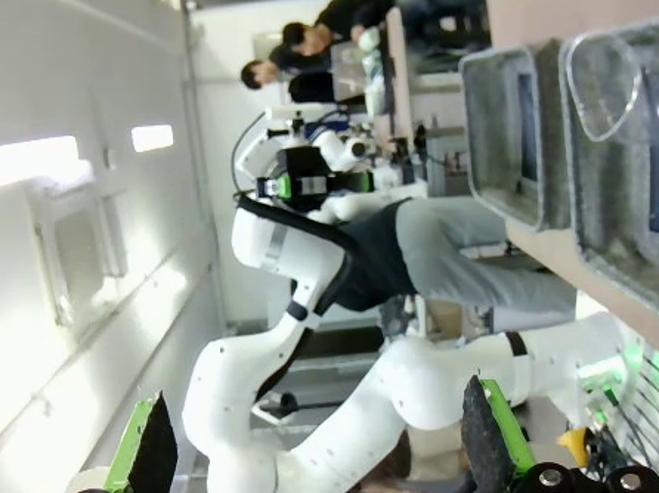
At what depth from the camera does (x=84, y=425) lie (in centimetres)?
271.2

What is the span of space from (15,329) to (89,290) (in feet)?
2.944

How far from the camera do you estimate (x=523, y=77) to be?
0.756 meters

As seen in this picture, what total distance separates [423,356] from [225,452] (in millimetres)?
345

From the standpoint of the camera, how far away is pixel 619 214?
50.2 centimetres

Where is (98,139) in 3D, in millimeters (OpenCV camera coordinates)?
(-1625, -765, 3541)

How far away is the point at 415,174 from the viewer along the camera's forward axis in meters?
2.416

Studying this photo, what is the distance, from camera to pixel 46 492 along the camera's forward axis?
2.180 metres

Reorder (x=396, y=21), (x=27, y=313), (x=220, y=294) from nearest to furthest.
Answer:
1. (x=396, y=21)
2. (x=27, y=313)
3. (x=220, y=294)

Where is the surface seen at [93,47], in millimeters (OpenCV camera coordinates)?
(-1711, -1471, 3535)

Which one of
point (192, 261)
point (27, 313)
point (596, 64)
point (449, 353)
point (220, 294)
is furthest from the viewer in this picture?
point (220, 294)

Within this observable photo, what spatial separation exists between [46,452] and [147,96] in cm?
345.9

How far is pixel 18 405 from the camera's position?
215.4 centimetres

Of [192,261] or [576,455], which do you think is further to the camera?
[192,261]

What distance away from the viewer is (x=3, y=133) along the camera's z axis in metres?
2.319

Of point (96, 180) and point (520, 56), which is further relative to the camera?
point (96, 180)

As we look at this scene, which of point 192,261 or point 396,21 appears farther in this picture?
point 192,261

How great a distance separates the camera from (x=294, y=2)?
20.354 feet

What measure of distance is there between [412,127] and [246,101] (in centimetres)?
470.3

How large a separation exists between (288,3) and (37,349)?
17.246 ft

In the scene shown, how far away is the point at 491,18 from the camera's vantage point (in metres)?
0.855

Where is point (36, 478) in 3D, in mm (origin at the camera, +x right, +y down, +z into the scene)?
(-1374, 1099, 2127)

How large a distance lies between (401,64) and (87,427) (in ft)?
8.183
